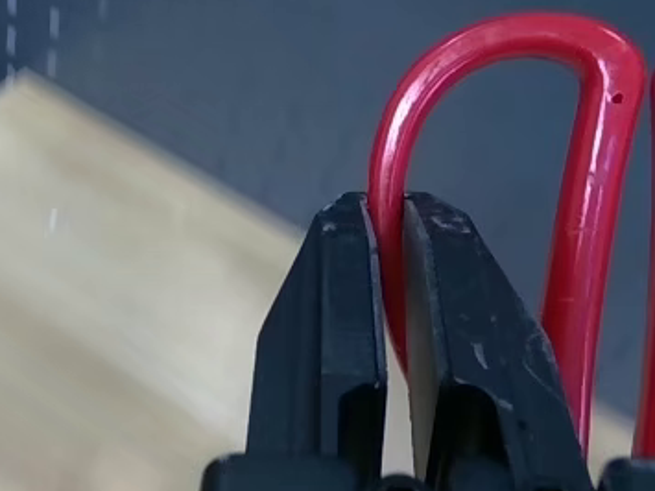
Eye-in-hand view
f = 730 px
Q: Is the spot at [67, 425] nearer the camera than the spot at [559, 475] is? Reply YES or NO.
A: NO.
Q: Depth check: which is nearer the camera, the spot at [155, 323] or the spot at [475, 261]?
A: It's the spot at [475, 261].
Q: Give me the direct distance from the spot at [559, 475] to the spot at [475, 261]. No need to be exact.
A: Looks like 4 centimeters.
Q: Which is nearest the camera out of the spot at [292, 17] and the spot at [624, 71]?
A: It's the spot at [624, 71].
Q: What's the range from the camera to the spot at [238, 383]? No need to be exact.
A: Somewhere near 29 centimeters.
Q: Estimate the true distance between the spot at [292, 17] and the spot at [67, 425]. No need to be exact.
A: Around 16 centimeters.
